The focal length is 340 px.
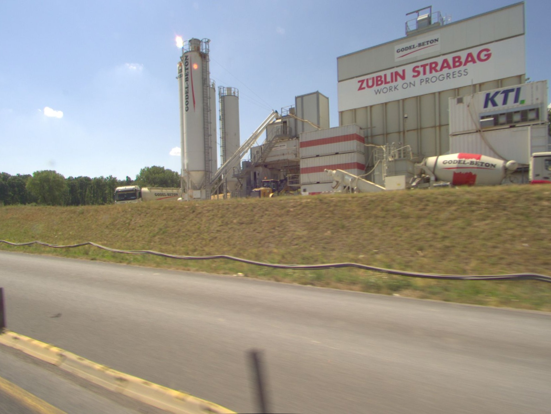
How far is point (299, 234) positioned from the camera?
1270 centimetres

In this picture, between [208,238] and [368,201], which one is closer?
[368,201]

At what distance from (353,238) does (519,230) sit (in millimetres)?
4614

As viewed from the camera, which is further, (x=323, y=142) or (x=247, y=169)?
(x=247, y=169)

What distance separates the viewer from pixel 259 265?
9.58m

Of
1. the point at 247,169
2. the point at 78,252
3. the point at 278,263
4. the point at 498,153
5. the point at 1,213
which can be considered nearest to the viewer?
the point at 278,263

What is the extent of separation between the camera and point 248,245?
13166 mm

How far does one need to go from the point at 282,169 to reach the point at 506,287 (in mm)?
35574

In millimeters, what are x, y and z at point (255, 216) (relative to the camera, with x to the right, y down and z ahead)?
(-912, 392, 14794)

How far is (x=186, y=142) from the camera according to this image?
36.0 meters

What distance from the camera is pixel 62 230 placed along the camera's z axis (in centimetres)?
2048

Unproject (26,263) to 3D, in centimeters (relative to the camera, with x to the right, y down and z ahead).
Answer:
(-821, 178, 1073)

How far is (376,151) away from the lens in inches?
1381

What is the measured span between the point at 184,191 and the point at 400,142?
24.7m

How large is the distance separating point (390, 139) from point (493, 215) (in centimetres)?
2516

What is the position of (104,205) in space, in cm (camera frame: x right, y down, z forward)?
(-1144, -7, 2216)

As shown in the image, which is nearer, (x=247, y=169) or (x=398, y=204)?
(x=398, y=204)

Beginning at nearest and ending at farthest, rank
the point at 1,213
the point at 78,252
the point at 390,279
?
the point at 390,279 < the point at 78,252 < the point at 1,213

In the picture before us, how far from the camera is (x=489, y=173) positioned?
2315 centimetres

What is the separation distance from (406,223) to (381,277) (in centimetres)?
294

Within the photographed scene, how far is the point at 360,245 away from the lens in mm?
11319

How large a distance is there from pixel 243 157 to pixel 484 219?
36.7 m

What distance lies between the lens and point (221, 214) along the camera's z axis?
620 inches
